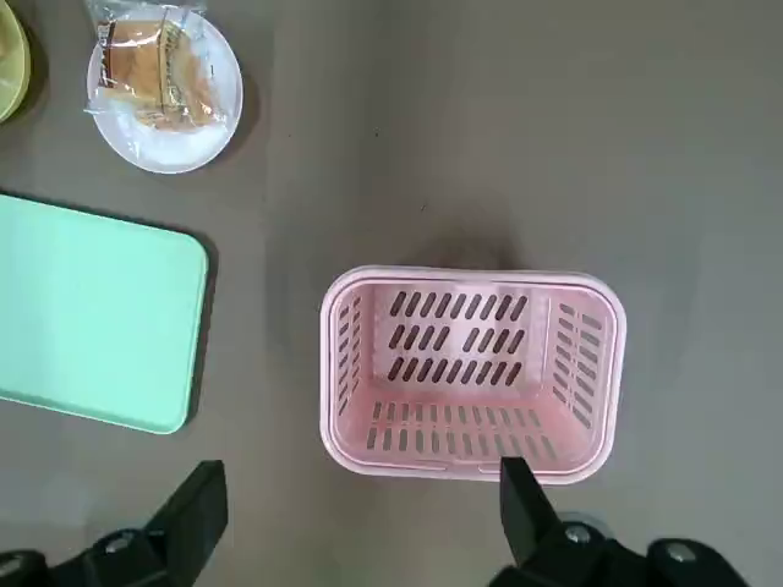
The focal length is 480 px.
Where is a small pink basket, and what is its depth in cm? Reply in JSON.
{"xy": [455, 372], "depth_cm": 59.1}
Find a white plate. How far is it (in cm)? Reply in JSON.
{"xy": [159, 152], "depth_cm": 56.4}
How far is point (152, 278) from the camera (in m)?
0.59
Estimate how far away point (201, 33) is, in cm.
53.6
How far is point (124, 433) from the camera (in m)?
0.63
